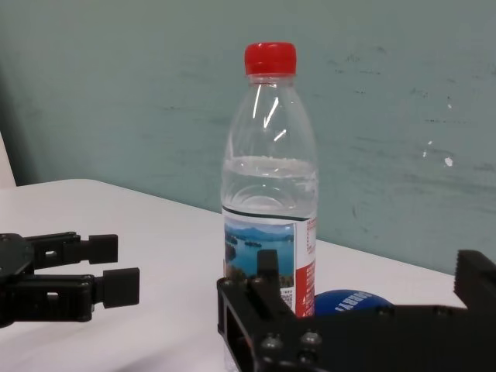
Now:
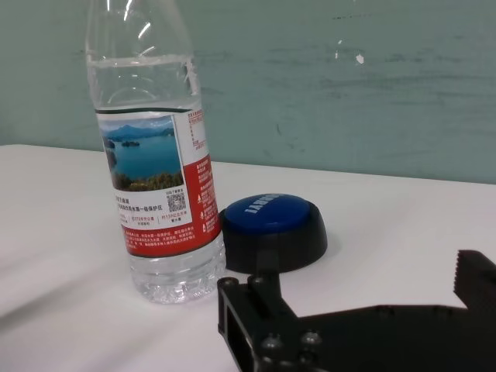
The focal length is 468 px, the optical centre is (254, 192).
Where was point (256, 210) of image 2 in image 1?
[345, 309]
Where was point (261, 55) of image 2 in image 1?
[347, 141]
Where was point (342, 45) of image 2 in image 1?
[431, 146]
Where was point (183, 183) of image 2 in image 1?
[293, 285]
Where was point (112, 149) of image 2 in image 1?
[234, 244]
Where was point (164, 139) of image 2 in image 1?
[285, 244]
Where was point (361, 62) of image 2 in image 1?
[449, 165]
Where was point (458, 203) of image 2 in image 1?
out of view
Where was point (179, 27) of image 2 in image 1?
[310, 143]
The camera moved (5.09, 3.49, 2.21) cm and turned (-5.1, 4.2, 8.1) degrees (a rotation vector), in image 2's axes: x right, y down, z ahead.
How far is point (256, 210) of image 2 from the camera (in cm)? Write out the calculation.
Same point in image 1: (345, 309)
Lens distortion: small
Corrected for the turn = (345, 309) rotated by (5.1, -4.2, -8.1) degrees = (321, 253)
Disparity in x = 321 − 256 = 65 px
Pixels from centre = 321 − 254 = 67 px
Depth = (focal length × move right − pixels from centre × move ahead) ÷ disparity = (468 × 5.09 − 67 × 2.21) ÷ 65 = (2382.12 − 148.07) ÷ 65 = 2234.05 ÷ 65 = 34.4 cm
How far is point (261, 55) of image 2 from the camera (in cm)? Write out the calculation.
Same point in image 1: (347, 141)
Lens distortion: small
Corrected for the turn = (347, 141) rotated by (5.1, -4.2, -8.1) degrees = (302, 89)
Disparity in x = 302 − 261 = 41 px
Pixels from centre = 302 − 254 = 48 px
Depth = (focal length × move right − pixels from centre × move ahead) ÷ disparity = (468 × 5.09 − 48 × 2.21) ÷ 41 = (2382.12 − 106.08) ÷ 41 = 2276.04 ÷ 41 = 55.5 cm
